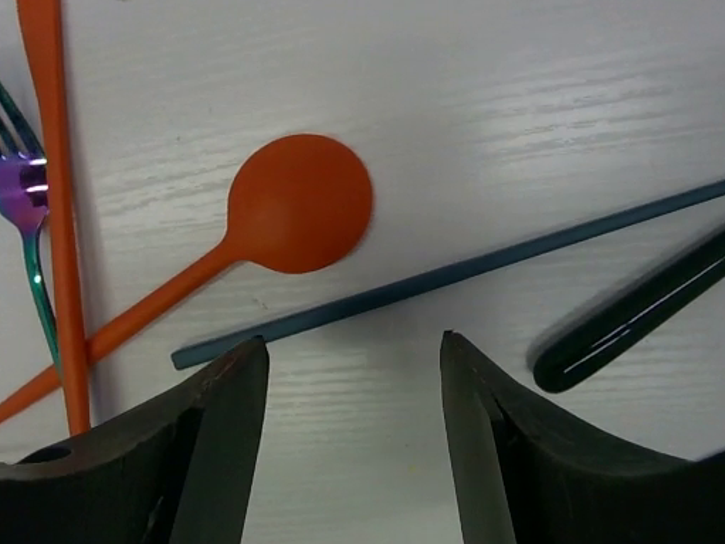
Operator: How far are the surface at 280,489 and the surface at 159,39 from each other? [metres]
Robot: 0.156 m
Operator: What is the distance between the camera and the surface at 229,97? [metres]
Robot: 0.177 m
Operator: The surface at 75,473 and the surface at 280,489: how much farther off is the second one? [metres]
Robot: 0.139 m
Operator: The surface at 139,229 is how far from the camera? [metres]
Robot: 0.188 m
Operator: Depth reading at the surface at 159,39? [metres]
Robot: 0.176 m
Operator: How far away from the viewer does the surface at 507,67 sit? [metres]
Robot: 0.165 m
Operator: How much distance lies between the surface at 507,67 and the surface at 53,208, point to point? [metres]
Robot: 0.150 m
